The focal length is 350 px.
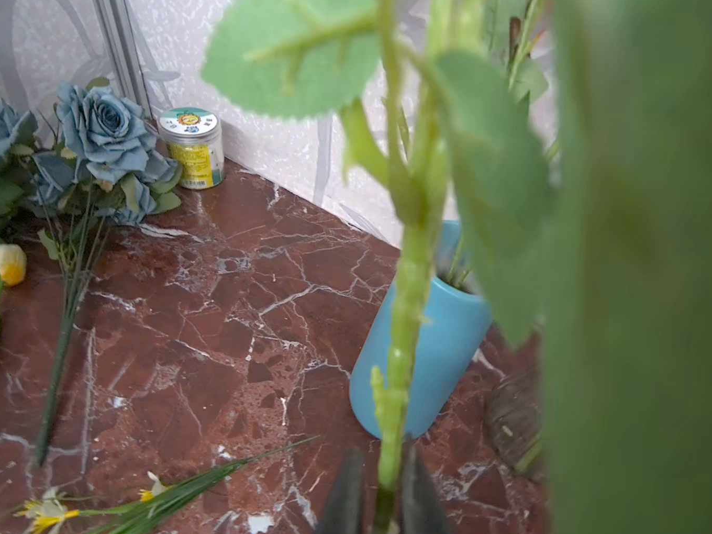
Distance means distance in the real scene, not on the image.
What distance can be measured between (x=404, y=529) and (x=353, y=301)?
1.344 feet

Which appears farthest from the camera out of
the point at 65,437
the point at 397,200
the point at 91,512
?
the point at 65,437

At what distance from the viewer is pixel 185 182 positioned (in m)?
0.56

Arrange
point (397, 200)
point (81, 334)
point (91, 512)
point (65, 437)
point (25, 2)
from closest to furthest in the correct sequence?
1. point (397, 200)
2. point (91, 512)
3. point (65, 437)
4. point (81, 334)
5. point (25, 2)

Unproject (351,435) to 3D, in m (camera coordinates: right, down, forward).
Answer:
(-0.004, 0.162, 0.368)

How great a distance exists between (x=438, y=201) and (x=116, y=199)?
1.755 ft

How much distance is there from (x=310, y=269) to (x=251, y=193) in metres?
0.17

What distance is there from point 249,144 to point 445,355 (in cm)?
51.8

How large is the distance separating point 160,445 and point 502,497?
1.096 ft

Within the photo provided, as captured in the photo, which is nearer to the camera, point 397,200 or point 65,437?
point 397,200

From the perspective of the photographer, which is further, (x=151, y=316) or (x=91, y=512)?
(x=151, y=316)

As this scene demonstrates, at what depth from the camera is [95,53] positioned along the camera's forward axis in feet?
2.00

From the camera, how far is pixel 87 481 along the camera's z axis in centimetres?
31.5

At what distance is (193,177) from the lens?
21.88 inches

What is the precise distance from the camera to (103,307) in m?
0.42

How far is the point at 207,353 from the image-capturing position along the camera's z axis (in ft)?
1.32

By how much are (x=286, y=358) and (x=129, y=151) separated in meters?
0.29

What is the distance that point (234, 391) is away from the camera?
0.38 m

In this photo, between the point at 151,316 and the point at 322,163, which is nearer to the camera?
the point at 151,316

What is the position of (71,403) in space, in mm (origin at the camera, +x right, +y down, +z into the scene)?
(-266, 120, 352)

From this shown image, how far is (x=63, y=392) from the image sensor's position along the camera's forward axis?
35.8cm

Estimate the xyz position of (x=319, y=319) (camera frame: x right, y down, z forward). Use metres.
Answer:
(-0.045, 0.061, 0.454)

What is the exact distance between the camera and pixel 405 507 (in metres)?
0.07
